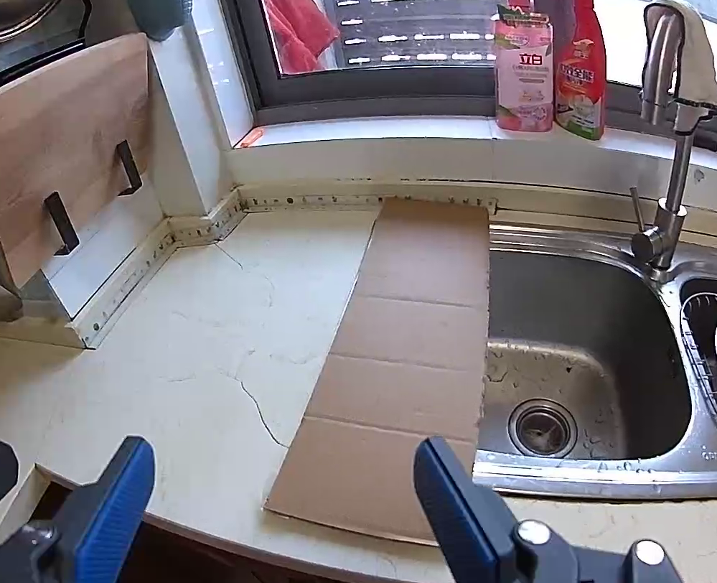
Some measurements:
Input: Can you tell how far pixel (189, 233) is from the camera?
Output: ~69.8 cm
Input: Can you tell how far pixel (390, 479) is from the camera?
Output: ~34.5 cm
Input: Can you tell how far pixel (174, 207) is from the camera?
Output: ~69.2 cm
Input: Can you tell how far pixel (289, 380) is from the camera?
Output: ~45.1 cm
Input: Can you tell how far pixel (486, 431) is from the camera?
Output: ~61.4 cm
